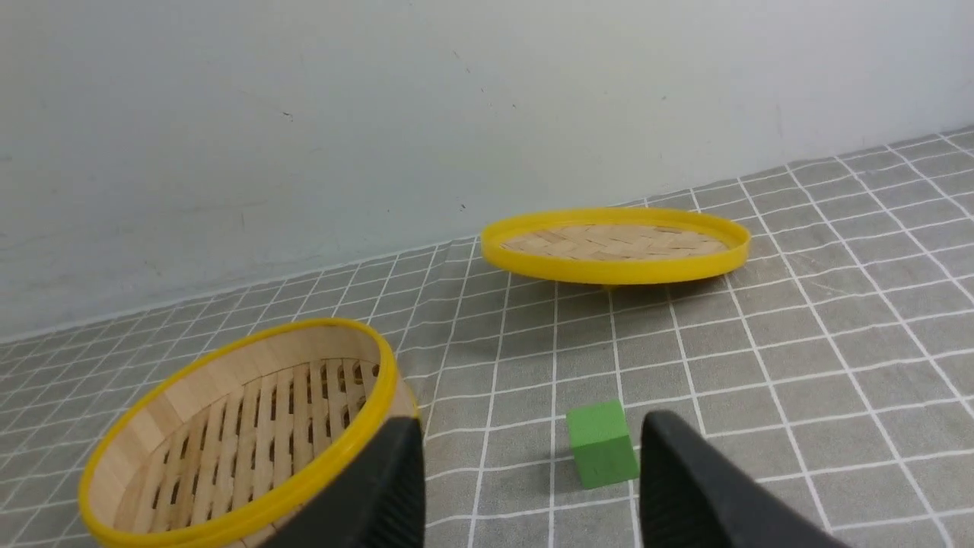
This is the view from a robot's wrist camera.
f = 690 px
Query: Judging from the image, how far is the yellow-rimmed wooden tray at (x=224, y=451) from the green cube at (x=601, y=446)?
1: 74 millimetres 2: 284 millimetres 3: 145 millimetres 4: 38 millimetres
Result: 2
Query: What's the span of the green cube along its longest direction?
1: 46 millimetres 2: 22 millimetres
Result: 1
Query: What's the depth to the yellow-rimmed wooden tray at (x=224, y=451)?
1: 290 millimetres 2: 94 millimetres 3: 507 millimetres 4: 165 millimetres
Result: 3
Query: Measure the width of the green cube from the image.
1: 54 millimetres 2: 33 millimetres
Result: 2
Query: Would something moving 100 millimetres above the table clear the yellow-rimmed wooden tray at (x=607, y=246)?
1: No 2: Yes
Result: 2
